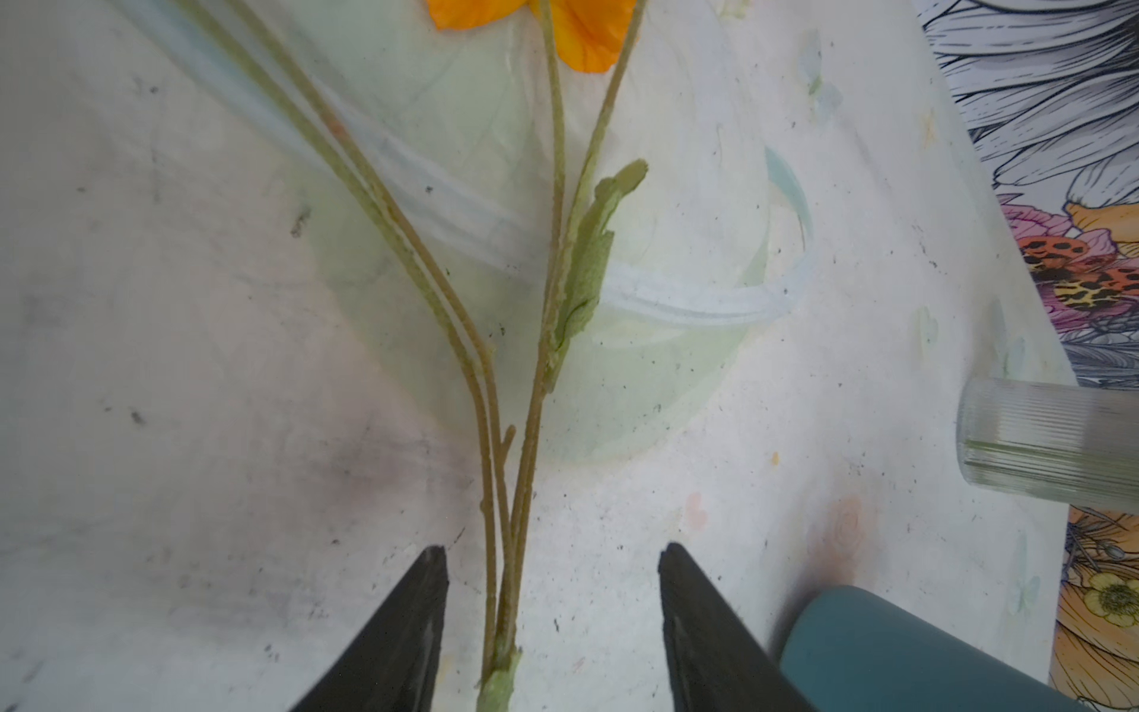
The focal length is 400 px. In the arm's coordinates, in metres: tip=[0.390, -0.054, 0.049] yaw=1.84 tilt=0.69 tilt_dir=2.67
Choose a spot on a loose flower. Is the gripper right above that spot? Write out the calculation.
Loose flower: at (517, 555)
Going straight down, the gripper lands at: (497, 521)
Offset right in the image ≈ 0.006 m
Offset up in the image ≈ -0.011 m
Image right, in the arm's axes = (cos(yaw), sin(yaw)) = (cos(1.84), sin(1.84)) = (-0.266, 0.964)
Image up, in the arm's axes = (-sin(yaw), cos(yaw)) = (-0.964, -0.266)
Move = offset right · image right + offset up · image up = 0.006 · (-0.266, 0.964) + (-0.011) · (-0.964, -0.266) = (0.009, 0.009) m
Goal = tip + move = (0.390, -0.054) + (0.009, 0.009) = (0.399, -0.045) m
Distance to move = √(0.009² + 0.009²) = 0.013 m
Lined up (within 0.02 m)? 0.013 < 0.02, so yes
